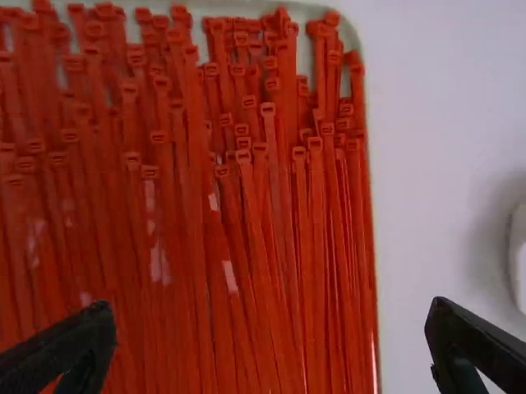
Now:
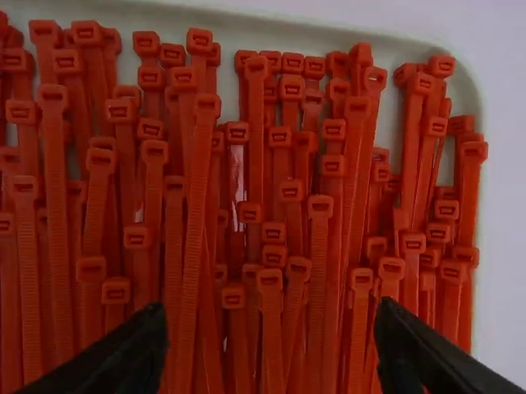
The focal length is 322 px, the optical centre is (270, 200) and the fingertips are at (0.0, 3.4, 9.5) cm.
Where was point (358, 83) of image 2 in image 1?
[281, 32]
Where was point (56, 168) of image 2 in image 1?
[100, 98]
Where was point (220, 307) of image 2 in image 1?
[215, 176]
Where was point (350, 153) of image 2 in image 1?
[282, 75]
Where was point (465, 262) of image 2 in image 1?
[359, 138]
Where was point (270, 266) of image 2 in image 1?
[242, 148]
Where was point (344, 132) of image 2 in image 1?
[277, 63]
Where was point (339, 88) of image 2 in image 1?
[271, 37]
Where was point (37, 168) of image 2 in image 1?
[88, 99]
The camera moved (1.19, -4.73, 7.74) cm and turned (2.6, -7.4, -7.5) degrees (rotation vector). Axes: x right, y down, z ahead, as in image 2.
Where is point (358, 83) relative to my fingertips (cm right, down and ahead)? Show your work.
Match in image 1: (281, 32)
Lens distortion: small
Corrected for the turn = (281, 32) rotated by (-2.6, 7.4, 7.5) degrees = (343, 53)
Shift in y = 53 - 83 = -30 px
Pixels from centre = 53 - 200 = -147 px
Depth = (focal length · move down - pixels from centre · move ahead) / shift = (322 · (-4.73) - (-147) · 7.74) / (-30) = (-1523.06 - (-1137.78)) / (-30) = -385.28 / (-30) = 12.8 cm
Right of the camera = (x - centre x) · depth / focal length = (358 - 270) · 12.8 / 322 = 3.5 cm
Down from the camera = (y - centre y) · depth / focal length = (83 - 200) · 12.8 / 322 = -4.7 cm
Offset = (right, down, depth) - fingertips = (3.5, -4.7, 12.8) - (0.0, 3.4, 9.5) = (3.5, -8.1, 3.3) cm
Is that point where the fingertips would close? no
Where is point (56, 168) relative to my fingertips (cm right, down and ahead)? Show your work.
Match in image 1: (100, 98)
Lens distortion: small
Corrected for the turn = (100, 98) rotated by (-2.6, 7.4, 7.5) degrees = (164, 102)
Shift in x = 164 - 56 = 108 px
Pixels from centre = 164 - 270 = -106 px
Depth = (focal length · move right - pixels from centre · move ahead) / shift = (322 · 1.19 - (-106) · 7.74) / 108 = (383.18 - (-820.44)) / 108 = 1203.62 / 108 = 11.1 cm
Right of the camera = (x - centre x) · depth / focal length = (56 - 270) · 11.1 / 322 = -7.4 cm
Down from the camera = (y - centre y) · depth / focal length = (168 - 200) · 11.1 / 322 = -1.1 cm
Offset = (right, down, depth) - fingertips = (-7.4, -1.1, 11.1) - (0.0, 3.4, 9.5) = (-7.4, -4.5, 1.6) cm
Is that point where the fingertips would close? no
